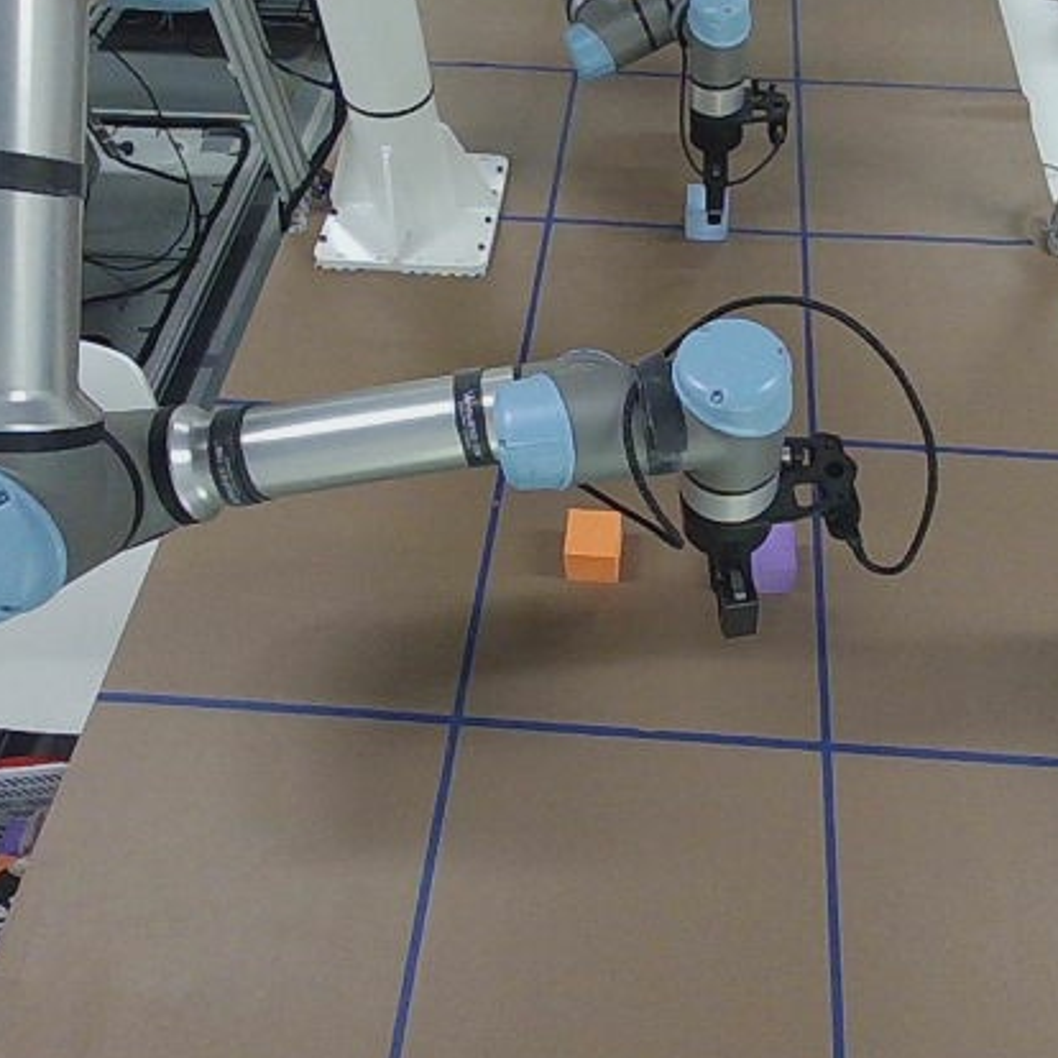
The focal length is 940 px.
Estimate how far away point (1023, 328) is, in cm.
135.1
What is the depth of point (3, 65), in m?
0.539
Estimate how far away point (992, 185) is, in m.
1.529
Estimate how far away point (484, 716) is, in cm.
102.6
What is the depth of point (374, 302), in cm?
138.1
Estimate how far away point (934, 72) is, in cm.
171.7
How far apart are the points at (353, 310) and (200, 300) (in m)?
1.240
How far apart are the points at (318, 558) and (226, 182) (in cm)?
187.0
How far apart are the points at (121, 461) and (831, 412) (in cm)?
85.9
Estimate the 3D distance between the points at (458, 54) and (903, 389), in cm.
104.8
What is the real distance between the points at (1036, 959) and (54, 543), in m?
0.901
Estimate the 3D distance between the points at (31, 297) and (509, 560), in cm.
63.9
